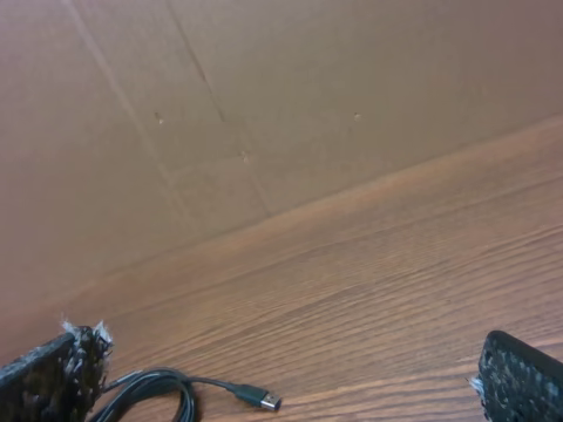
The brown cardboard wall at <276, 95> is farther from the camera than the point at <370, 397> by 29.6 centimeters.
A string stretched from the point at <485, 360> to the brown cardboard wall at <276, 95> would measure 53.6 centimeters.
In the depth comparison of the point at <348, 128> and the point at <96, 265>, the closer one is the point at <348, 128>.
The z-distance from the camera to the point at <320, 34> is 53.6 centimeters.
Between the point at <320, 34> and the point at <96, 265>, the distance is 59.7 centimeters.
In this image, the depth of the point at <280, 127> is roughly 60.1 centimeters.
